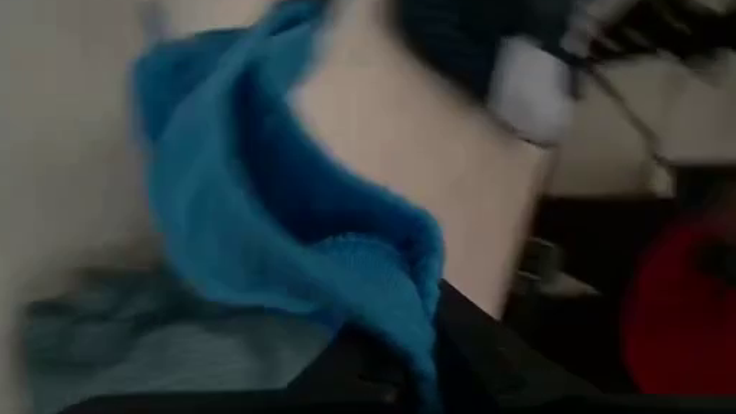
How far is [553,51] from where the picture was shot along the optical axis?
17.94 inches

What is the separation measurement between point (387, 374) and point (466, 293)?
45.9 centimetres

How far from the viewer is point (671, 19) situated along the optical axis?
0.690m

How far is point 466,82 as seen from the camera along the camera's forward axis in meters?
0.459

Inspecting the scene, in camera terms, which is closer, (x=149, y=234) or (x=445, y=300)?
(x=445, y=300)

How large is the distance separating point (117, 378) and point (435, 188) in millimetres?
323

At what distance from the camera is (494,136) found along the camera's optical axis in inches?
20.35

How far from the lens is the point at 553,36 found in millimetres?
445

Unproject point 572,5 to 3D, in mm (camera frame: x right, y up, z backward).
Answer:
(192, 189, -434)

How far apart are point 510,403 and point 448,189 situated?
436 mm

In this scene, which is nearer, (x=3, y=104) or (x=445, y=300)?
(x=445, y=300)

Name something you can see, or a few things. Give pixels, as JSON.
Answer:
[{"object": "cloth", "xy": [279, 244]}]

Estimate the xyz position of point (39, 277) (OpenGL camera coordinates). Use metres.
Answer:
(-0.207, -0.045, -0.298)

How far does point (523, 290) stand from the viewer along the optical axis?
21.50 inches

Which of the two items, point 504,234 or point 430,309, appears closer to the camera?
point 430,309

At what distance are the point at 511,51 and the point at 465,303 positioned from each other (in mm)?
396

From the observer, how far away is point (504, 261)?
21.05 inches

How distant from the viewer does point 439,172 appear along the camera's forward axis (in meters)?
0.476
